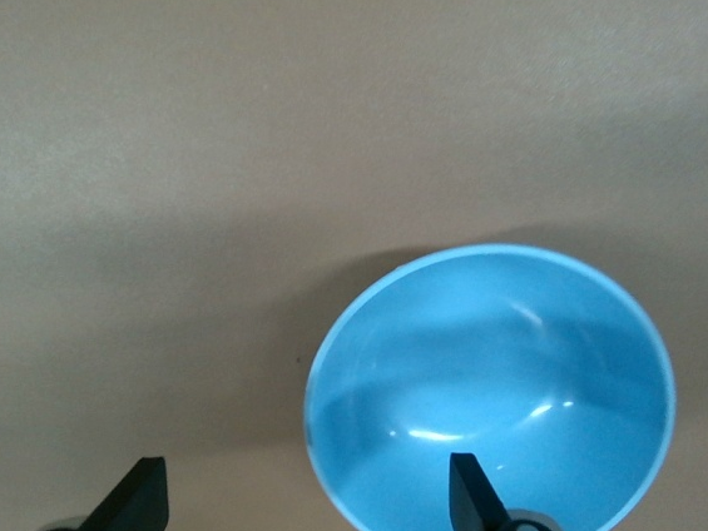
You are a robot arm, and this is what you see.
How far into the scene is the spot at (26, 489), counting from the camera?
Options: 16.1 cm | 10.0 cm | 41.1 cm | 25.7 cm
25.7 cm
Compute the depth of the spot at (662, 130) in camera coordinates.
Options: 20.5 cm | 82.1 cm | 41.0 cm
20.5 cm
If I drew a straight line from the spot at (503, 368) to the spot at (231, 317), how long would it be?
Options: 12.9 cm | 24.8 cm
12.9 cm
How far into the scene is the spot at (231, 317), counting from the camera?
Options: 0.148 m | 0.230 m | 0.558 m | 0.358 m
0.230 m
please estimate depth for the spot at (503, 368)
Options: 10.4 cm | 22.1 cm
22.1 cm
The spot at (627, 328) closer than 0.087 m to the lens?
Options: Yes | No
No
